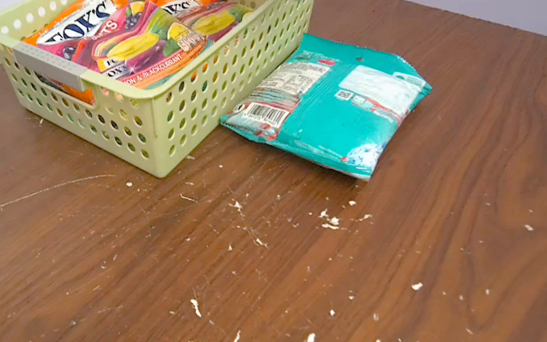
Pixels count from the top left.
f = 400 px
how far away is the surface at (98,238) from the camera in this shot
It's 27.7 centimetres away.
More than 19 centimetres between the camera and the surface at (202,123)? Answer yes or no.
Yes
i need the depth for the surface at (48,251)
Estimated at 26.3 centimetres.
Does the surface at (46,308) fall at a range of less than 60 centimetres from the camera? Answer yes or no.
Yes
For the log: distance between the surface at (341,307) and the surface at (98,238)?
Looks like 17.4 centimetres.
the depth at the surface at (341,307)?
Its depth is about 26.7 centimetres.
